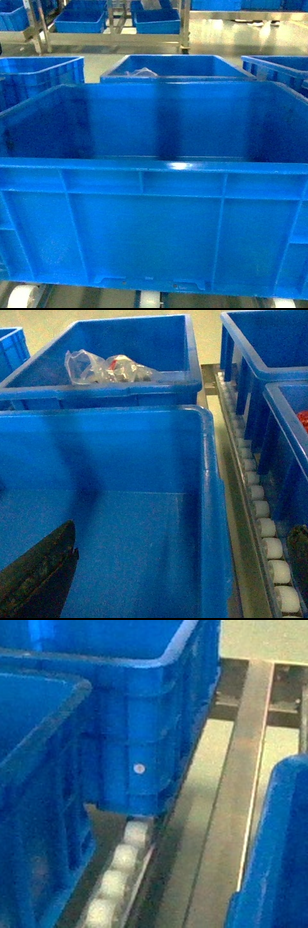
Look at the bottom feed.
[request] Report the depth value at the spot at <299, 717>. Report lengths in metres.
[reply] Close to 0.900 m.
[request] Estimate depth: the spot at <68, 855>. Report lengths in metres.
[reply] The camera is 0.469 m from the spot at <68, 855>.
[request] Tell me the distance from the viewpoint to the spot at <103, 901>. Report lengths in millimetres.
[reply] 490 mm from the camera.
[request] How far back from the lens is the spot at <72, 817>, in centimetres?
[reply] The spot at <72, 817> sits about 47.1 cm away.
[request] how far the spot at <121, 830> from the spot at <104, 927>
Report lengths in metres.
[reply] Close to 0.138 m.
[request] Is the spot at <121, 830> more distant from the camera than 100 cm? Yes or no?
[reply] no
